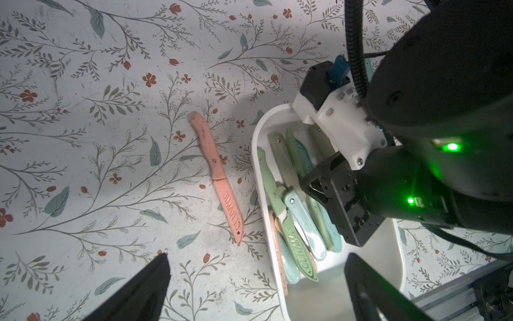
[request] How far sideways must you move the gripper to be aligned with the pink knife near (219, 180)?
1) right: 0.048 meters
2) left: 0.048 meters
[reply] 2)
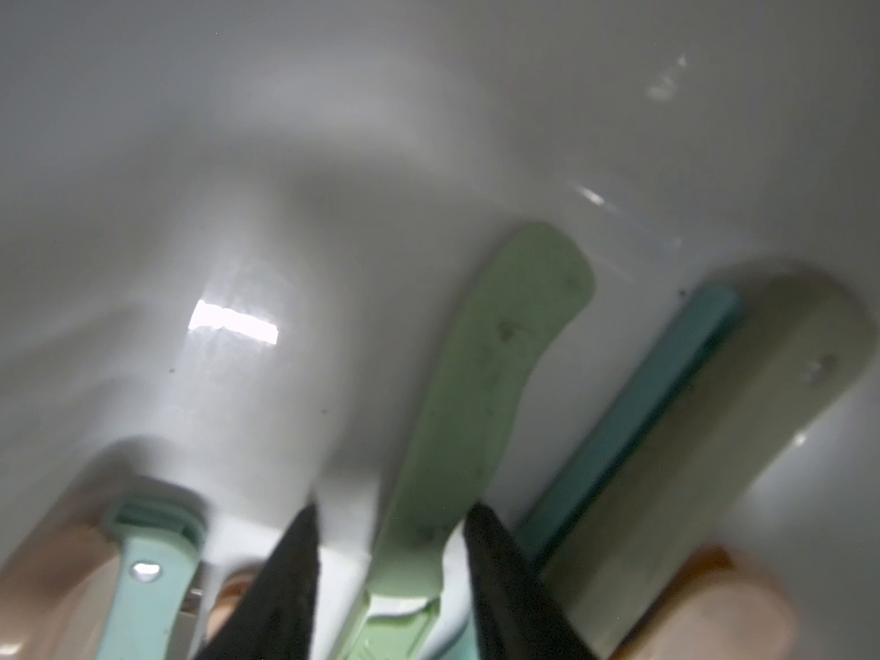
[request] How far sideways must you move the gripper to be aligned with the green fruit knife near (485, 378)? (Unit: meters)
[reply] Right: 0.016 meters
